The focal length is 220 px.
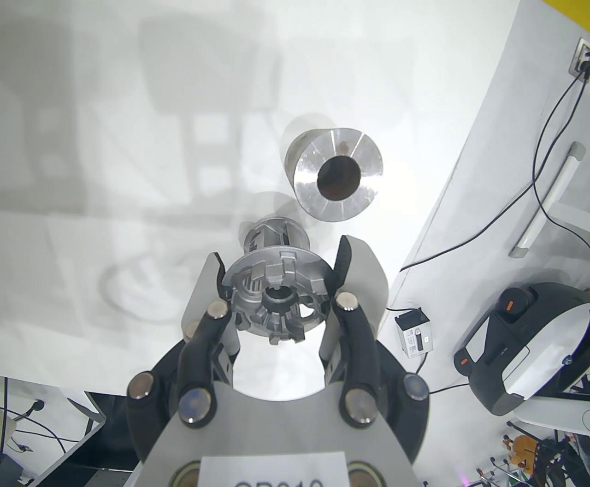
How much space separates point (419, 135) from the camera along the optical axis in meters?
0.136

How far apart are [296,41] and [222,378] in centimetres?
15.8

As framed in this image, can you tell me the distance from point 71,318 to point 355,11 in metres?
0.301

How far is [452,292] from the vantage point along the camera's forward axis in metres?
0.927

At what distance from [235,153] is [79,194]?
0.343ft

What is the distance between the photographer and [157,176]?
139 millimetres

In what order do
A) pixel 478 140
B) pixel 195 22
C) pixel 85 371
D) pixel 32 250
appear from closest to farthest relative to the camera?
pixel 195 22 → pixel 32 250 → pixel 85 371 → pixel 478 140

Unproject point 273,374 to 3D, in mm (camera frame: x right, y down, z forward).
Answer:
(-14, 140, 243)

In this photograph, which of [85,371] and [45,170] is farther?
[85,371]

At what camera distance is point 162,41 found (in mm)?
106

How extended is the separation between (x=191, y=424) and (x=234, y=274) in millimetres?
58

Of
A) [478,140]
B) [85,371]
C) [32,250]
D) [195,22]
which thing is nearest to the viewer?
[195,22]

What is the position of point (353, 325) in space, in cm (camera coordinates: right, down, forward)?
(2.3, 2.8, 7.7)

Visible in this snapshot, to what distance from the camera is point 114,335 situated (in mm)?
203

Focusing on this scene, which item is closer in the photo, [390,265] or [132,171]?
[132,171]

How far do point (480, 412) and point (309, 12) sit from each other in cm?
225.7

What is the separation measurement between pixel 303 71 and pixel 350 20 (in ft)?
0.113

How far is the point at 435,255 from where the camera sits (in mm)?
841

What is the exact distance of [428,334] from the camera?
951 millimetres

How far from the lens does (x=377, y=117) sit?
13.0cm

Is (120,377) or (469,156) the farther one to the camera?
(469,156)

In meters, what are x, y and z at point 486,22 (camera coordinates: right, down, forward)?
(0.115, -0.127, 0.107)

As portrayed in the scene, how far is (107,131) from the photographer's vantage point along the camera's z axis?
124 millimetres
